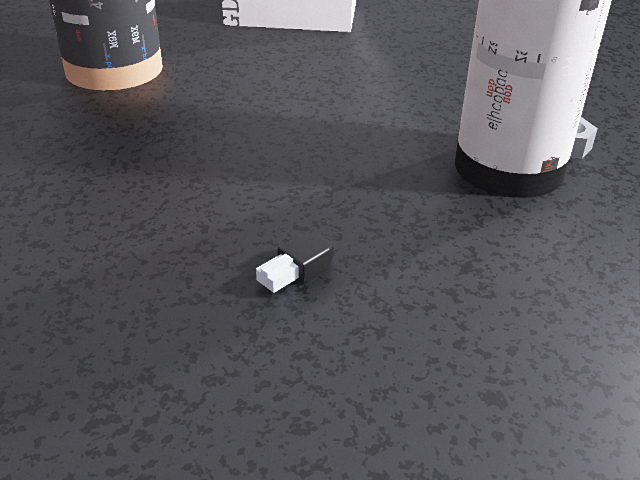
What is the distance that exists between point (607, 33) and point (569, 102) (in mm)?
251

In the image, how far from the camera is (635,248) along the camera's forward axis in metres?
0.350

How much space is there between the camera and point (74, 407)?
269 millimetres

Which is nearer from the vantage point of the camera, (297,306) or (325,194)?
(297,306)

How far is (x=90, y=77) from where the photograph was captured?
0.467 meters

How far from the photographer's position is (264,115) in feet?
1.473

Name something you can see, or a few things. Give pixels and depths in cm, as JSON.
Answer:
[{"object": "plug", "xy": [297, 261], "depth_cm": 32.0}]

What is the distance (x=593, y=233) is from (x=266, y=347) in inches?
6.91

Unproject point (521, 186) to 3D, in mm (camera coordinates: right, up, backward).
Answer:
(105, 28, -378)

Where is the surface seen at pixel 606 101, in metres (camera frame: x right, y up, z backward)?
(0.186, 0.090, -0.471)

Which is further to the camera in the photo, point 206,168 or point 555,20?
point 206,168

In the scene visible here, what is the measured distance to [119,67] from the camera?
46.5 centimetres

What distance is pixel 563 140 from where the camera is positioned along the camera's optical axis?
0.367 meters

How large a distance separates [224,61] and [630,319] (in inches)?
12.76

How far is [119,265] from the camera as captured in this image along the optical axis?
13.13 inches

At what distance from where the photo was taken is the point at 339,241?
0.350 meters

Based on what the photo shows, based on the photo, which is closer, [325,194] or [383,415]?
[383,415]

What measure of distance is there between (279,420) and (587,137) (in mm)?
249
